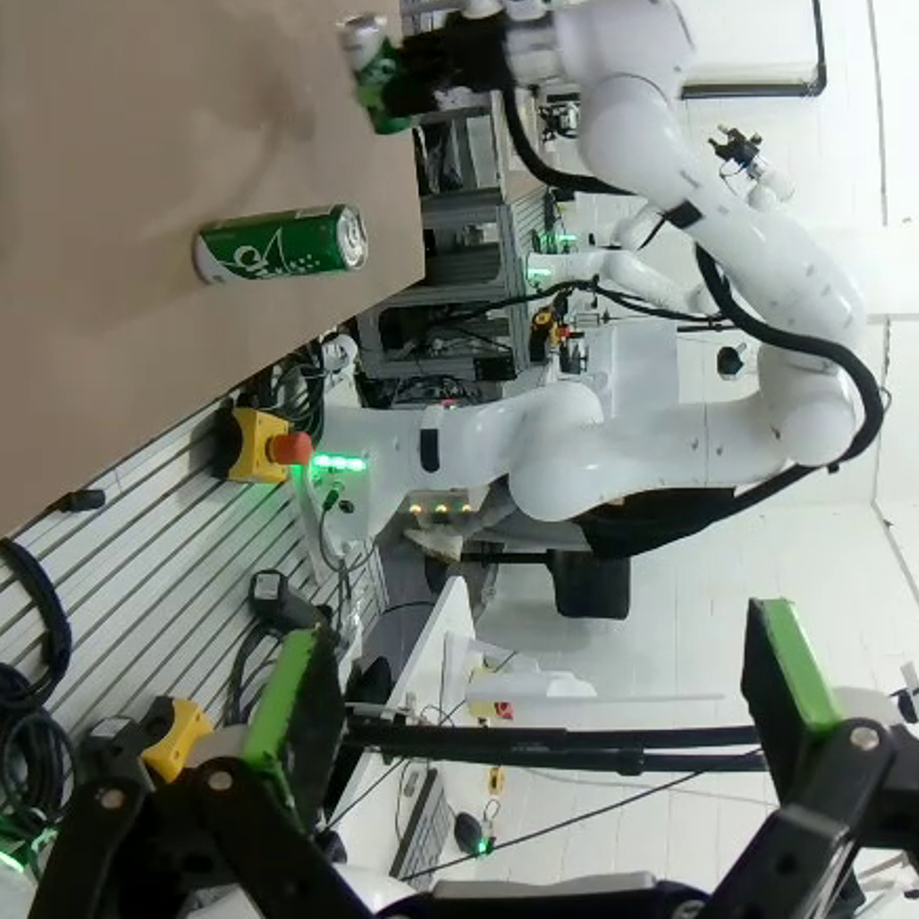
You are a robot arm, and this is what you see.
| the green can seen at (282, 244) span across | 1.9 in |
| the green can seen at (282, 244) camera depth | 21.6 in |
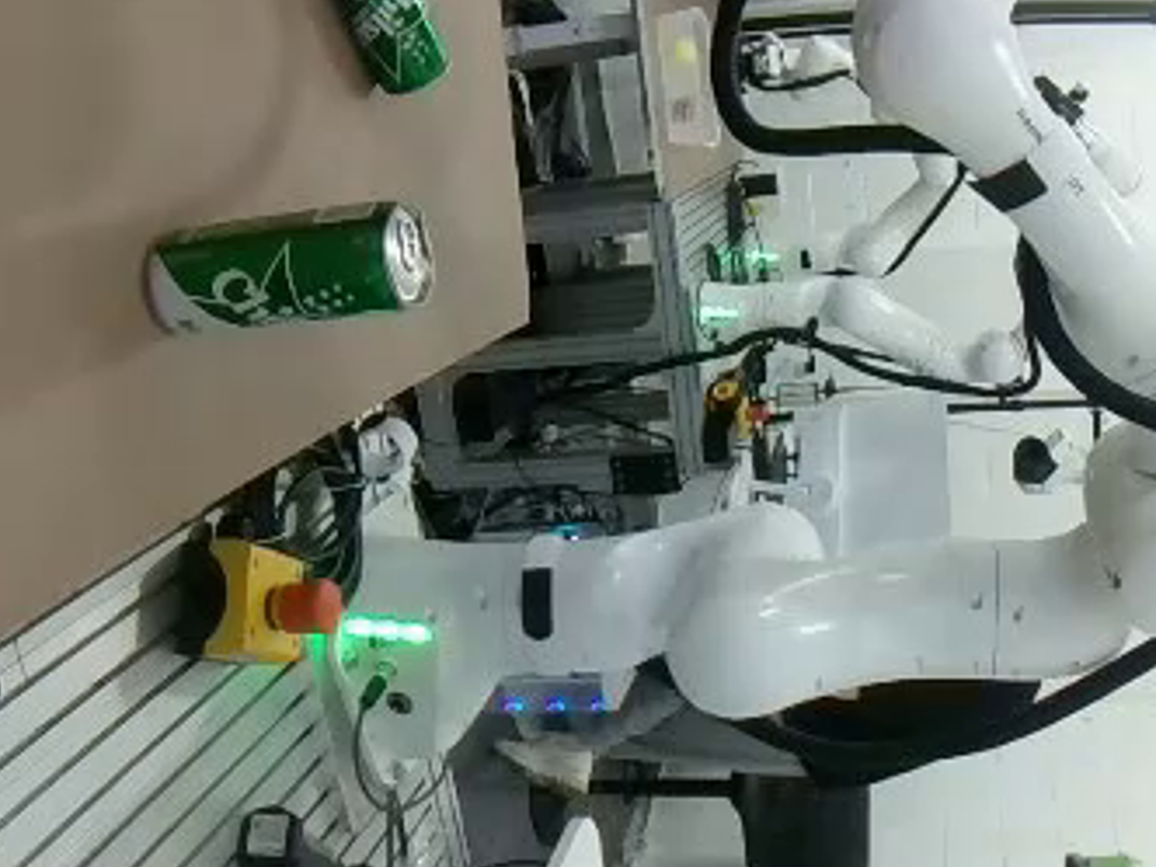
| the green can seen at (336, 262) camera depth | 21.4 in |
